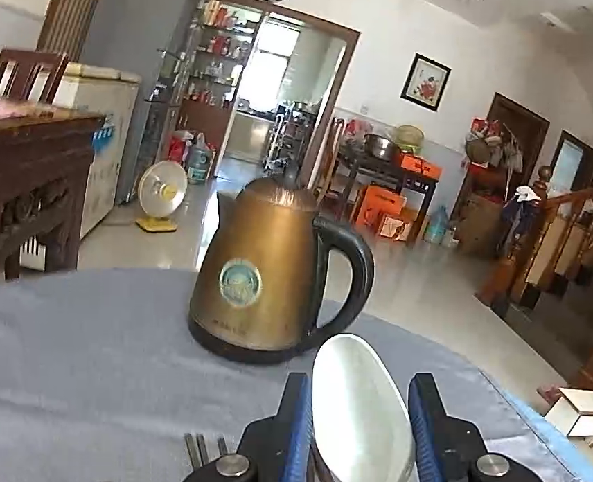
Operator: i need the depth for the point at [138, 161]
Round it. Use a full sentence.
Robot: Seen from the camera, the point at [138, 161] lies at a depth of 2.8 m.
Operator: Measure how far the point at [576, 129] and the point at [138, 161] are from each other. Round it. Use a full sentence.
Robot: distance from the point at [576, 129] to the point at [138, 161] is roughly 5.3 m
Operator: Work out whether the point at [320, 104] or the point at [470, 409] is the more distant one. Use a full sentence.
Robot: Depth comparison of the point at [320, 104] and the point at [470, 409]: the farther is the point at [320, 104].
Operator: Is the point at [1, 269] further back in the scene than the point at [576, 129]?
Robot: nope
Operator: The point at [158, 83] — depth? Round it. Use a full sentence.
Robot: The point at [158, 83] is at a depth of 2.7 m.
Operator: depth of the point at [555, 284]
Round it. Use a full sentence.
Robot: The depth of the point at [555, 284] is 3.0 m.
